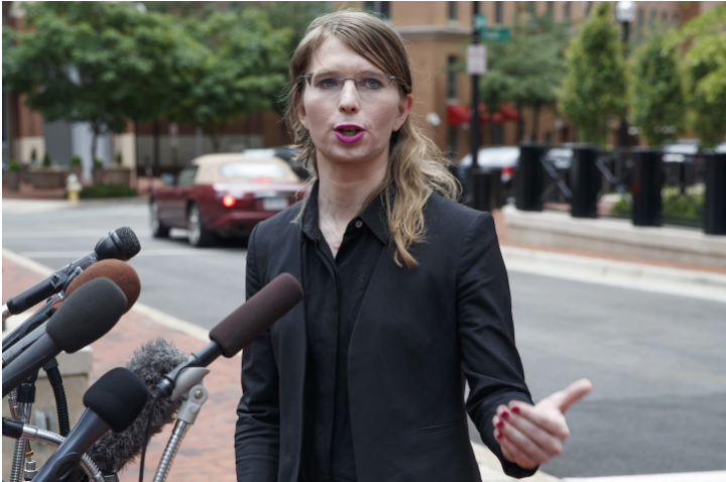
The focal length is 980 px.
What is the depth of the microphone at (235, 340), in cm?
151.9
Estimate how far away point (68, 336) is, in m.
1.370
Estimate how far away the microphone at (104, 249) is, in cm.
196.0
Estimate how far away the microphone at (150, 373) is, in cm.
223.0
